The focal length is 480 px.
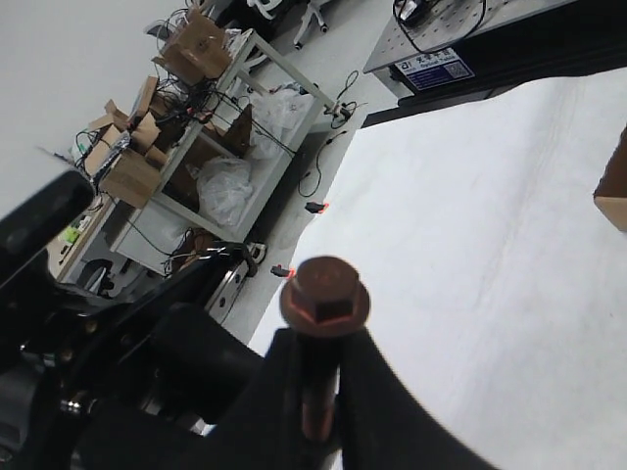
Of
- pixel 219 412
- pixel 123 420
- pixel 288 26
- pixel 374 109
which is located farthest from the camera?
pixel 288 26

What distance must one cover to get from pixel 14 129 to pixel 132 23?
1187mm

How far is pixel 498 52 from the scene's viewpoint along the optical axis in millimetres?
685

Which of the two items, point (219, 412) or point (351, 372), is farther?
point (219, 412)

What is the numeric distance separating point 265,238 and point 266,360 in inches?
101.09

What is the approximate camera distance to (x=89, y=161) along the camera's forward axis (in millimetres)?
2591

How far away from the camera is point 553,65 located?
0.601 meters

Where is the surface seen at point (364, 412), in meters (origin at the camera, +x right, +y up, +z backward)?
(0.007, -0.033, -0.080)

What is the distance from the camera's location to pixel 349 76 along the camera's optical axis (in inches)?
116.25

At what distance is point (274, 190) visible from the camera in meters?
2.850

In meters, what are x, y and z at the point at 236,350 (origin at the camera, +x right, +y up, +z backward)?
(-0.025, -0.041, -0.145)

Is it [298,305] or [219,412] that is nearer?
[298,305]

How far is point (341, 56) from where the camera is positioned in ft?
10.622

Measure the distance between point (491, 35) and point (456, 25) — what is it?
0.225 ft

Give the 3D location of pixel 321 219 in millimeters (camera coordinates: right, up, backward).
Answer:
(3, -10, -800)

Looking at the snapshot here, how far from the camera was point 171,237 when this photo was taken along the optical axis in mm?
2675

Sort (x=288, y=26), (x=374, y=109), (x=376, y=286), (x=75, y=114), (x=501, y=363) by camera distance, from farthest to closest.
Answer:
1. (x=288, y=26)
2. (x=75, y=114)
3. (x=374, y=109)
4. (x=376, y=286)
5. (x=501, y=363)

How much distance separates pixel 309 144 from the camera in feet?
9.398

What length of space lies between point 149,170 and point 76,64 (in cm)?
190.6

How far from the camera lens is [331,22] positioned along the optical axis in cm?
379.0

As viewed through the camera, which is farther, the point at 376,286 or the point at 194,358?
the point at 376,286

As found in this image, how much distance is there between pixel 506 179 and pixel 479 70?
26.3 centimetres

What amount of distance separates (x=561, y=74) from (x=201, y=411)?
57.9 centimetres
